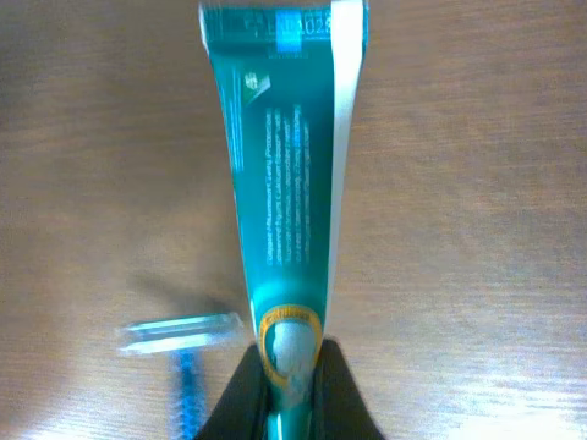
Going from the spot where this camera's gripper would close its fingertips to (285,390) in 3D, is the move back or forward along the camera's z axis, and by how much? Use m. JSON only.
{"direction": "back", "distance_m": 0.025}

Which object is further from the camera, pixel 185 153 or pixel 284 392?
pixel 185 153

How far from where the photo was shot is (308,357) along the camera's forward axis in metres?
0.072

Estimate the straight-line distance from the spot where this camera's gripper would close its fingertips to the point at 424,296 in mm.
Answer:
79

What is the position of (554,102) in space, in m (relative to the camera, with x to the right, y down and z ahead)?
(0.092, -0.042, 0.142)

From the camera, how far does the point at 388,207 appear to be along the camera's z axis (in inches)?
6.05

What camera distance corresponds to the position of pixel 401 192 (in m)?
0.153

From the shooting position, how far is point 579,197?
0.465ft

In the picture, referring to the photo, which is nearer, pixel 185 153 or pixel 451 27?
pixel 451 27

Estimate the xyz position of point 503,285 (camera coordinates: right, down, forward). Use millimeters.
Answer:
(77, 24, 148)

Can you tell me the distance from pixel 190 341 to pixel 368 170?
102mm

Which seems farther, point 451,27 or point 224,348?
point 224,348

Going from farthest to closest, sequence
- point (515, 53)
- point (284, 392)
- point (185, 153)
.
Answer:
point (185, 153)
point (515, 53)
point (284, 392)

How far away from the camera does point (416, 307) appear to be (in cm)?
15.4

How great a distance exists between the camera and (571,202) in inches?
5.60

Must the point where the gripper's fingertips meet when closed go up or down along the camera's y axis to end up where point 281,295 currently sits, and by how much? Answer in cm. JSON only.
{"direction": "up", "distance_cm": 2.1}

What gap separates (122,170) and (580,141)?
17.9 cm

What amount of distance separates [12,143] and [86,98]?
0.046 m

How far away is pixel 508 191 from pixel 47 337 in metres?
0.211

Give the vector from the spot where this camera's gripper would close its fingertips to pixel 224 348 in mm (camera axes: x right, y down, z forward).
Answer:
(-26, 21, 74)

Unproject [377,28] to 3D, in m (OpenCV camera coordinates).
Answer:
(0.032, -0.073, 0.151)

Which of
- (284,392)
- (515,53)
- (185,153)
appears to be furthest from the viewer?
(185,153)

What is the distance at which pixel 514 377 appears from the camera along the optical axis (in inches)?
5.85

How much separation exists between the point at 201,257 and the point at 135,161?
52 millimetres

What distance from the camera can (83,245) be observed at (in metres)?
0.179

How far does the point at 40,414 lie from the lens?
0.188 meters
